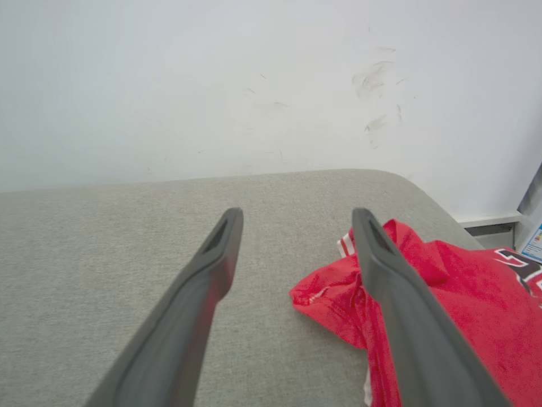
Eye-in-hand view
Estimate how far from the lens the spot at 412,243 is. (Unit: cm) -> Roughly 20.6cm from the viewpoint.
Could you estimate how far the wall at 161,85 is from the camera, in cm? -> 50.0cm.
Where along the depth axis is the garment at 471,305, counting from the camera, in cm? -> 17.9cm or so.
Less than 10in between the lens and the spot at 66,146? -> No.
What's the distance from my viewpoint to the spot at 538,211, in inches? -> It's about 25.1in away.
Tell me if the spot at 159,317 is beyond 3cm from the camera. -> Yes.
